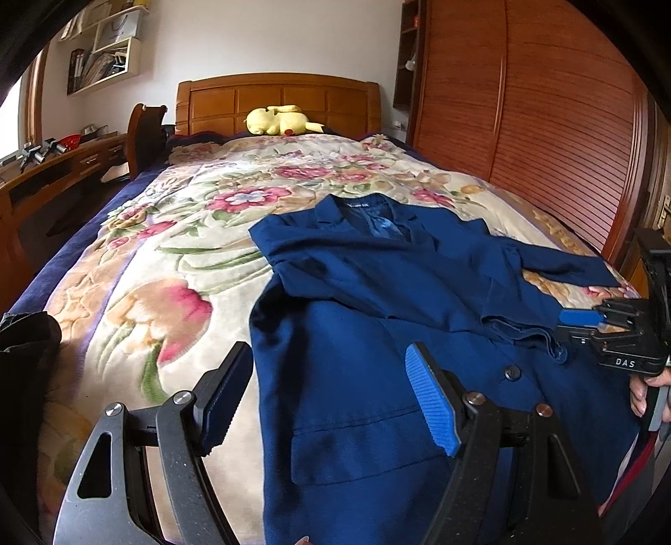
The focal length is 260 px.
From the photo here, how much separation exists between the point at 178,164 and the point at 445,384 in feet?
4.061

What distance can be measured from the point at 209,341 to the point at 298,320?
0.313 ft

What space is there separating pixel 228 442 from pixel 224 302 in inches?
6.56

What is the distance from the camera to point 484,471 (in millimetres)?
44

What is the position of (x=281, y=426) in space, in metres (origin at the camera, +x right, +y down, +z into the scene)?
(-0.034, 0.105, 0.165)

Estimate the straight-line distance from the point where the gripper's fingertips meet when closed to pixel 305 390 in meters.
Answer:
0.086

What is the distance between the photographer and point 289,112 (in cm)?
129.8

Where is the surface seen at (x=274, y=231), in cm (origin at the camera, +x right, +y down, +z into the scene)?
(-8.5, -7.8, 38.8)

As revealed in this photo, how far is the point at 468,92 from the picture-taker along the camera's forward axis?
0.912 m

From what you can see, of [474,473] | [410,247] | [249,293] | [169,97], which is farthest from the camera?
[169,97]

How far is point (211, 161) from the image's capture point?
3.164 ft

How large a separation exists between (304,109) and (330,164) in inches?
31.38

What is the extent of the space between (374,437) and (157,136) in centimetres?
146.8

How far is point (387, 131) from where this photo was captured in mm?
1713

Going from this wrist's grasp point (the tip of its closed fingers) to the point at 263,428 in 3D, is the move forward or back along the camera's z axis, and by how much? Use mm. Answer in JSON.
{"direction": "forward", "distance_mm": 32}

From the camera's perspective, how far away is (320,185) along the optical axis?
0.711 m

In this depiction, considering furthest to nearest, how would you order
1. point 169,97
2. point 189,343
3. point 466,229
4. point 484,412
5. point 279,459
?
point 169,97 → point 466,229 → point 189,343 → point 279,459 → point 484,412

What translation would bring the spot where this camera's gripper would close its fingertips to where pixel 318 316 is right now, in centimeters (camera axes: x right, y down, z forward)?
(-1.0, 0.1, 13.5)

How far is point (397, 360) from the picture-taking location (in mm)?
224

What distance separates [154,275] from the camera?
317 mm

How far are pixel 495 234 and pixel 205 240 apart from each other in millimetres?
639

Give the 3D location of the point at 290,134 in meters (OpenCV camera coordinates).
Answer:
(-0.224, -0.862, 1.321)

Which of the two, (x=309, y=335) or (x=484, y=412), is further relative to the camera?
(x=309, y=335)

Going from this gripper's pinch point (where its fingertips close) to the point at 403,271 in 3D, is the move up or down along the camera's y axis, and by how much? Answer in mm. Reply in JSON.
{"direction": "up", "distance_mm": 50}

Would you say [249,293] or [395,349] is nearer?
[395,349]

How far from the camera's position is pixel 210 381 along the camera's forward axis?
0.081 meters

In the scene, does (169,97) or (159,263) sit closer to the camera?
(159,263)
